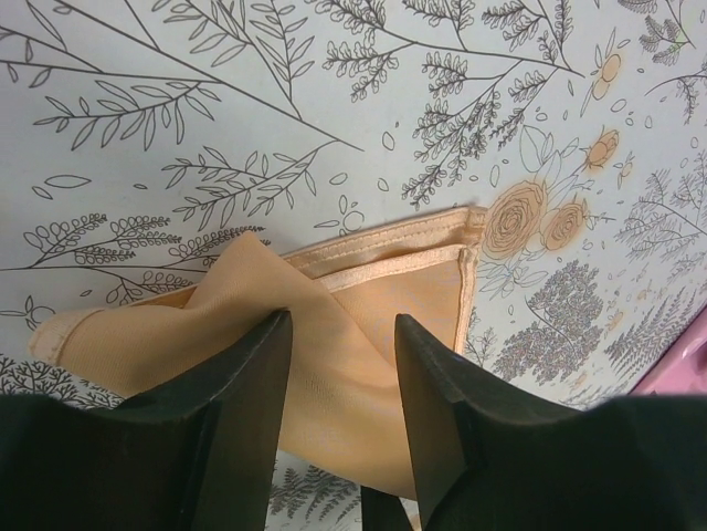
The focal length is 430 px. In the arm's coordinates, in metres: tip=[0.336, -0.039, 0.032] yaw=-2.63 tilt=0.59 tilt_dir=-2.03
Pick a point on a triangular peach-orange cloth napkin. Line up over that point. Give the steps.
Triangular peach-orange cloth napkin: at (345, 288)
Where the gripper would land: (329, 309)
Gap right in the image ≈ 0.011 m
Gap up in the image ≈ 0.001 m
Image right, in the arm's axes = (cos(yaw), sin(yaw)) = (cos(-2.63), sin(-2.63)) = (-0.872, -0.490)
Image up, in the arm's axes = (-sin(yaw), cos(yaw)) = (0.490, -0.872)
Move = gap right × image right + gap up × image up = 0.011 × (-0.872, -0.490) + 0.001 × (0.490, -0.872) = (-0.009, -0.006) m
Target = tip + move = (0.336, -0.039) + (-0.009, -0.006) = (0.327, -0.045) m
Distance to move = √((-0.009)² + (-0.006)²) = 0.011 m
Lined up to begin with (within 0.02 m)? 0.011 < 0.02, so yes
